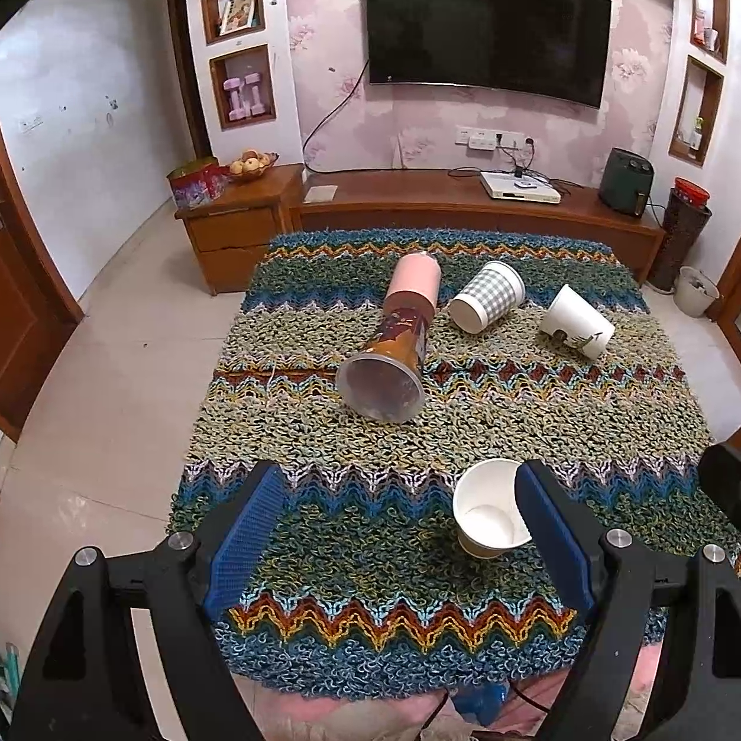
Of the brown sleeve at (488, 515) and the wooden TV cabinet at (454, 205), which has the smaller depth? The brown sleeve.
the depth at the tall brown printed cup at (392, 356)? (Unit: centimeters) 34.4 centimeters.
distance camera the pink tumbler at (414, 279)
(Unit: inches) 17.6 inches.
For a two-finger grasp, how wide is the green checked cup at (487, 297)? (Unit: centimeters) 6.2 centimeters.
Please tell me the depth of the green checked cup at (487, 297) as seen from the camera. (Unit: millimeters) 433 millimeters.
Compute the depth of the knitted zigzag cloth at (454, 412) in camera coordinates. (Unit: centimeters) 39.4 centimeters.
